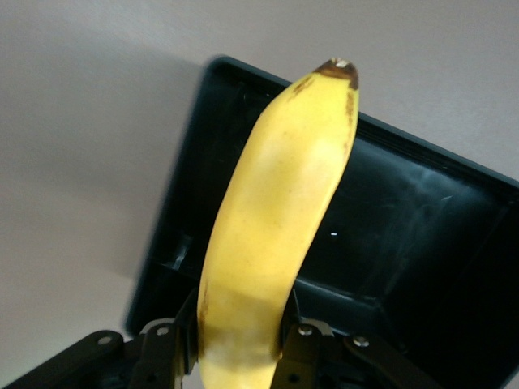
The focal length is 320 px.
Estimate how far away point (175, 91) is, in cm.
30.2
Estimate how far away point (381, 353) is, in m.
0.102
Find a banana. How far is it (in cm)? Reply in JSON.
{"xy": [268, 234], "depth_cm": 11.3}
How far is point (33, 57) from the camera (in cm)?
30.0
